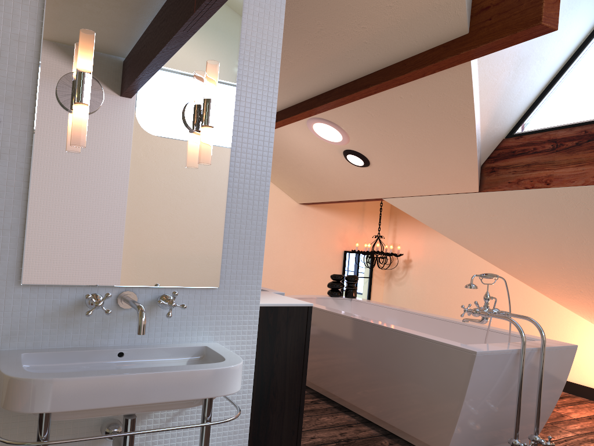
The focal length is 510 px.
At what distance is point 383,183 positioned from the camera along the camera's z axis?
4.30 m

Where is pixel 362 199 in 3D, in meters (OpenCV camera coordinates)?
(0.61, -0.41, 4.82)

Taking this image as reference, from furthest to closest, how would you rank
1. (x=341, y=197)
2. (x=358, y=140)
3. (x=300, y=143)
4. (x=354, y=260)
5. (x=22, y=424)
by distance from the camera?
(x=354, y=260)
(x=341, y=197)
(x=300, y=143)
(x=358, y=140)
(x=22, y=424)

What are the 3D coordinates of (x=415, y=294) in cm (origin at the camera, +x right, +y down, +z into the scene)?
(139, 60, 604)

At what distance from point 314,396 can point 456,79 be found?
236cm

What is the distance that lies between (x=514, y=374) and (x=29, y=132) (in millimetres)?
2429

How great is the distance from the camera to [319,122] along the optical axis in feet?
12.6

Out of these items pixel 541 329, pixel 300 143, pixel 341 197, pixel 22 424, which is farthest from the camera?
pixel 341 197

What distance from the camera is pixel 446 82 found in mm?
2764

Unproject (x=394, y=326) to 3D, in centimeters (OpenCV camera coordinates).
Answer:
(58, 49, 307)

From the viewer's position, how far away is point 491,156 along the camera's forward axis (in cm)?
357

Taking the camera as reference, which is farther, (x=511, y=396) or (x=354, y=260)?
(x=354, y=260)

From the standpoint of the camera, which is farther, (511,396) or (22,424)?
(511,396)

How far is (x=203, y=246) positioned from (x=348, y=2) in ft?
5.10

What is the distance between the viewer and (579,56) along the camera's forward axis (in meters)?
3.08

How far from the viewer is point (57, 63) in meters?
1.51

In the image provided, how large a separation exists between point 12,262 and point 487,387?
7.16ft

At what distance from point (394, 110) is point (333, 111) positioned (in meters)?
0.53

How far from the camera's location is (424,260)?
5950 mm

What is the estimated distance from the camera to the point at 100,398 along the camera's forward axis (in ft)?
4.24

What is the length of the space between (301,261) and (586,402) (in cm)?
309

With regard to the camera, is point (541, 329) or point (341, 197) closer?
point (541, 329)

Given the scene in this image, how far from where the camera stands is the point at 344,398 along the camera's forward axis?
135 inches
